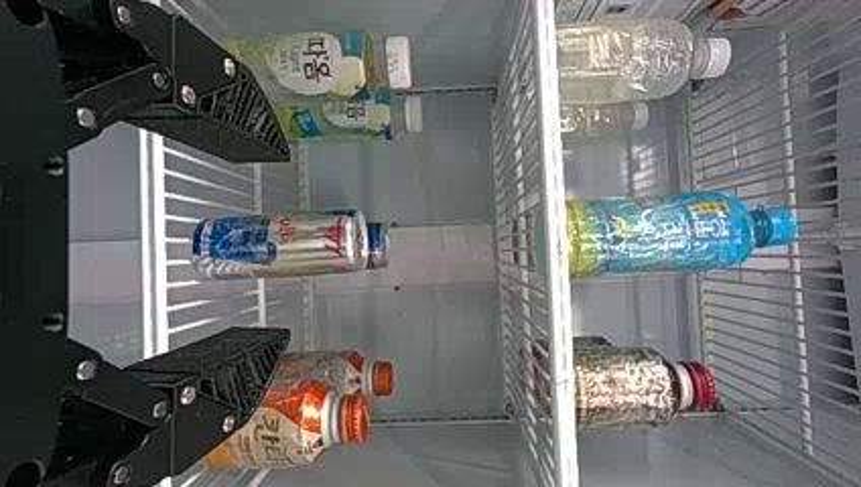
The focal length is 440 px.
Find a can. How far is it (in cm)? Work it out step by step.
Pixel: (299, 242)
Edge pixels: (193, 248), (365, 240)
Apparent size = √((365 − 193)² + (248 − 240)²) = 172 px
True size ≈ 13.6 cm
Distance from the camera = focal length × true size ÷ apparent size = 440 × 13.6 ÷ 172 = 34.8 cm
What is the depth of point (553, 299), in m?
0.292
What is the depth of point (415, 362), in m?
0.642
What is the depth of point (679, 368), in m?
0.359
